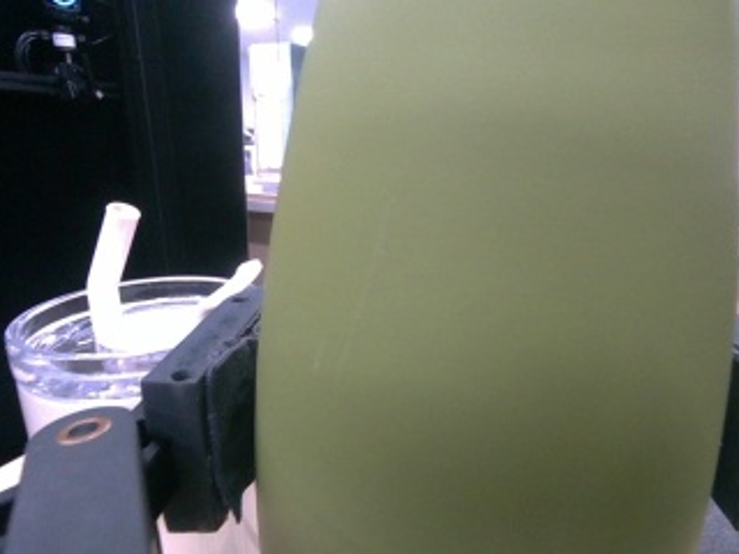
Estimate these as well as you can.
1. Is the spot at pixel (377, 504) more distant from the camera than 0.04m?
yes
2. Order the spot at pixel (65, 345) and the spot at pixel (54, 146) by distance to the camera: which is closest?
the spot at pixel (65, 345)
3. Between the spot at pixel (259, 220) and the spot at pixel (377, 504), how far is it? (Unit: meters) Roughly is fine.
1.8m
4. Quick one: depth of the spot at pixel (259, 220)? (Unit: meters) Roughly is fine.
1.8m
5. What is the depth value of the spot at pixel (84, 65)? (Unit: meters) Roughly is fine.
1.3m
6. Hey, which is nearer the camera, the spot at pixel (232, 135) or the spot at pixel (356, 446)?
the spot at pixel (356, 446)
